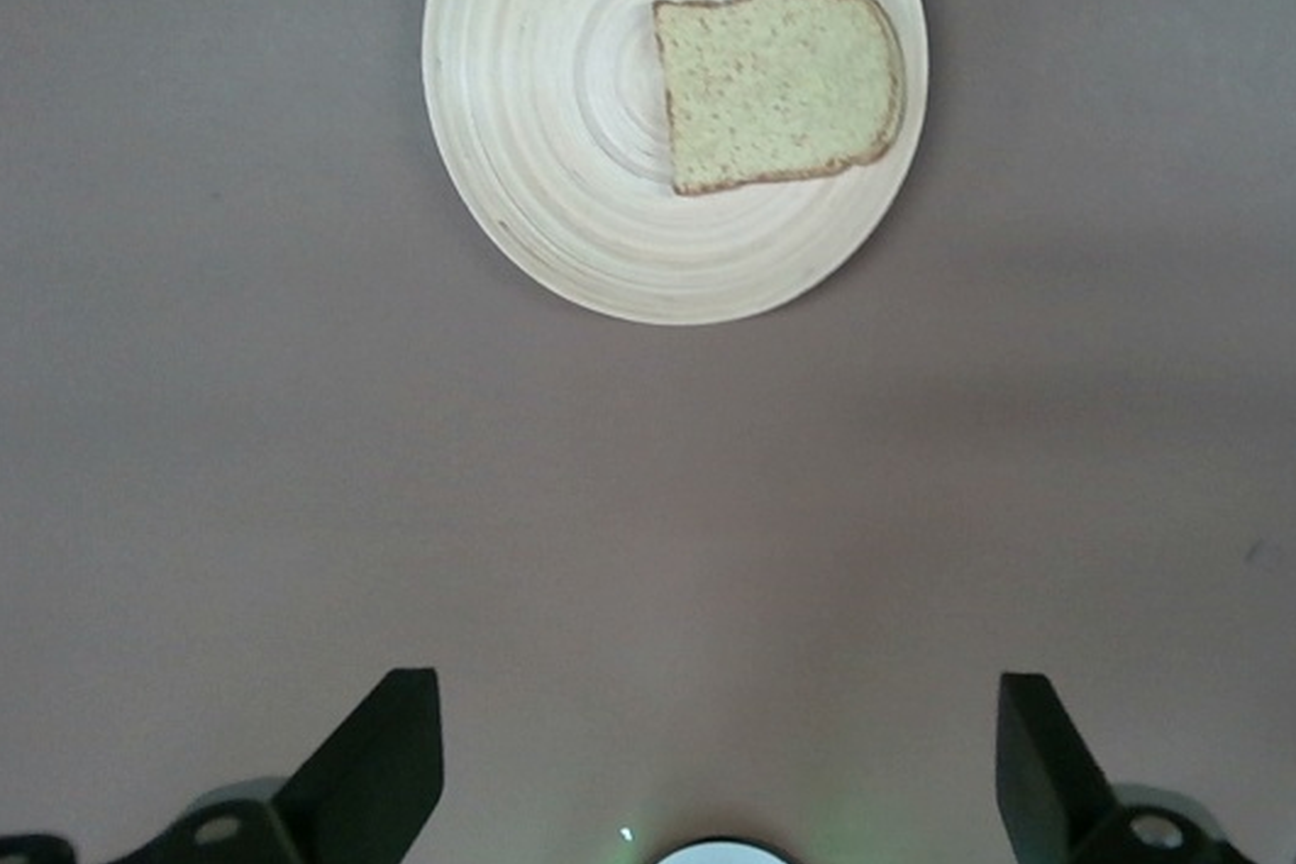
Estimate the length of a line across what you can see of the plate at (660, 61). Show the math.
Actual size ≈ 29.9 cm
Endpoints: (423, 61), (926, 61)
Apparent size = 926 - 423 = 503 px
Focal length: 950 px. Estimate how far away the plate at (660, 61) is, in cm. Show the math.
Depth = focal length * actual size / apparent size = 950 * 29.9 / 503 = 56.5 cm
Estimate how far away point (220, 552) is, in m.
0.68
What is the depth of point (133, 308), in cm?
63.7
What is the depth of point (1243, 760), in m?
0.72
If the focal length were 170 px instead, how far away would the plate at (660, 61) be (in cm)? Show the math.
Depth = focal length * actual size / apparent size = 170 * 29.9 / 503 = 10.1 cm
